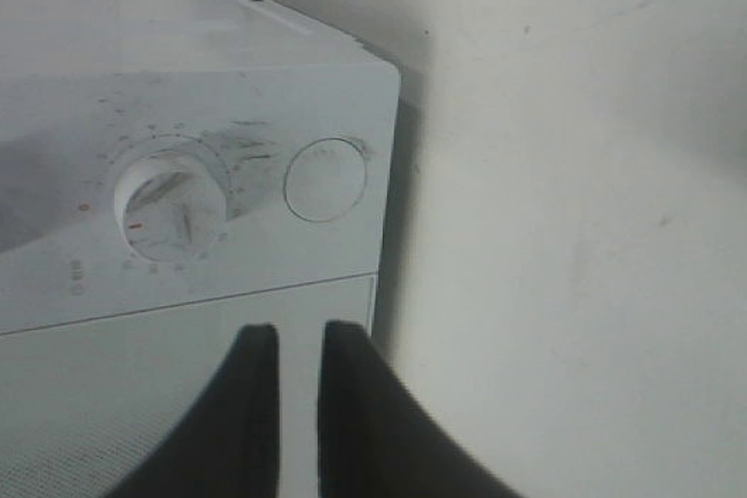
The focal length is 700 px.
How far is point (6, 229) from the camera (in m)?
0.237
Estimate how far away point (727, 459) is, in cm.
17.5
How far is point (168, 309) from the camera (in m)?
0.274
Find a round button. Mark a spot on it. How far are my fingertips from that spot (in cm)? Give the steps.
Where the fingertips would meet: pixel (295, 376), depth ≈ 12.0 cm
Round button: pixel (326, 178), depth ≈ 27.7 cm
Forward = object depth − fingertip depth = 27.7 − 12.0 = 15.7 cm
Right of the fingertips ≈ 1.2 cm
Down from the fingertips ≈ -3.7 cm
Distance = √(forward² + right² + down²) = √(15.7² + 1.2² + (-3.7)²) = 16.2 cm
